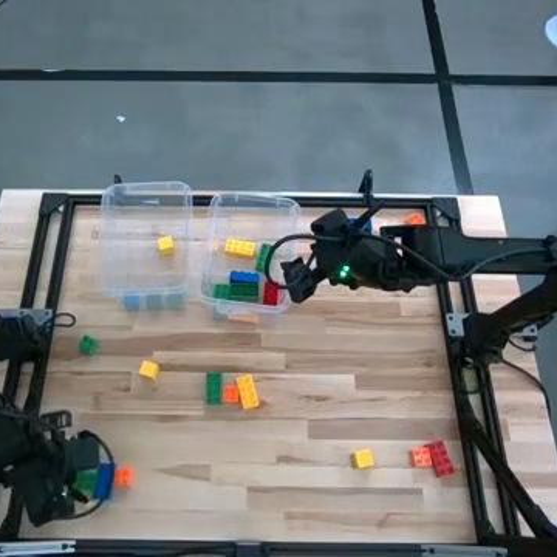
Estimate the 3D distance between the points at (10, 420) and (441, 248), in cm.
62.2
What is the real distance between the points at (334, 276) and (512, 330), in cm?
35.3
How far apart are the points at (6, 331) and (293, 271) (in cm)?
52.0
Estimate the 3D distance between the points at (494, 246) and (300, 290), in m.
0.263
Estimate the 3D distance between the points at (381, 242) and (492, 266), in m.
0.144
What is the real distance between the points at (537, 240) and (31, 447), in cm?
73.8
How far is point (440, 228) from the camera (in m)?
0.640
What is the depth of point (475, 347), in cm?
89.8
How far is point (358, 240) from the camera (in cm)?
61.9
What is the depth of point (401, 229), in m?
0.662
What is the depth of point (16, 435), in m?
0.683
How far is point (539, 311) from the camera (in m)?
0.766
